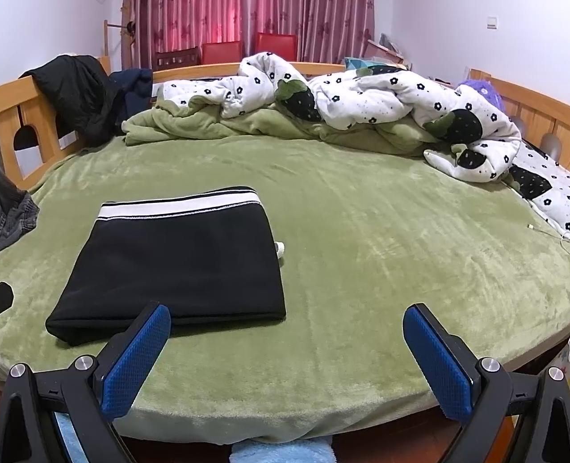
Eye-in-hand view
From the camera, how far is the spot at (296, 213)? 55.5 centimeters.
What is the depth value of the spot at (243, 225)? 42.7 centimeters.
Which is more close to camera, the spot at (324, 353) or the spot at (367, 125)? The spot at (324, 353).
